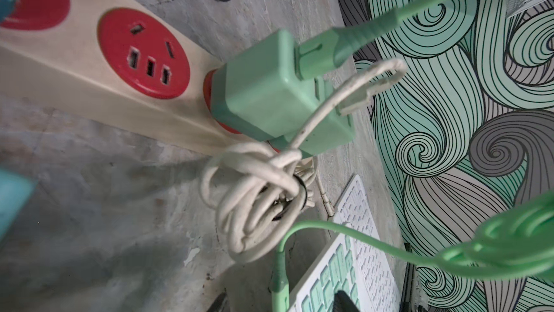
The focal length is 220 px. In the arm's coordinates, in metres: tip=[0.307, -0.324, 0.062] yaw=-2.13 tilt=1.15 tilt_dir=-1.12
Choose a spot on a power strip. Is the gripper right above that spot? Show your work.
Power strip: pixel (78, 74)
Spot straight below the gripper: (212, 292)
Gap right in the image ≈ -0.086 m
Gap up in the image ≈ 0.069 m
Image right, in the arm's axes = (cos(yaw), sin(yaw)) = (cos(-2.13), sin(-2.13)) = (-0.531, -0.848)
Image up, in the arm's axes = (-sin(yaw), cos(yaw)) = (0.848, -0.531)
Move = gap right × image right + gap up × image up = -0.086 × (-0.531, -0.848) + 0.069 × (0.848, -0.531) = (0.104, 0.036) m
Target = tip + move = (0.307, -0.324) + (0.104, 0.036) = (0.411, -0.288) m
Length of the move = √(0.104² + 0.036²) = 0.110 m
Lined up (within 0.02 m)? 0.110 ≥ 0.02, so no
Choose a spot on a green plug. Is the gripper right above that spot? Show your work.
Green plug: pixel (280, 295)
Spot straight below the gripper: (212, 292)
Gap right in the image ≈ 0.013 m
Gap up in the image ≈ 0.000 m
Image right, in the arm's axes = (cos(yaw), sin(yaw)) = (cos(-2.13), sin(-2.13)) = (-0.531, -0.848)
Image up, in the arm's axes = (-sin(yaw), cos(yaw)) = (0.848, -0.531)
Move = gap right × image right + gap up × image up = 0.013 × (-0.531, -0.848) + 0.000 × (0.848, -0.531) = (-0.007, -0.011) m
Target = tip + move = (0.307, -0.324) + (-0.007, -0.011) = (0.300, -0.335) m
Length of the move = √((-0.007)² + (-0.011)²) = 0.013 m
Lined up (within 0.02 m)? 0.013 < 0.02, so yes
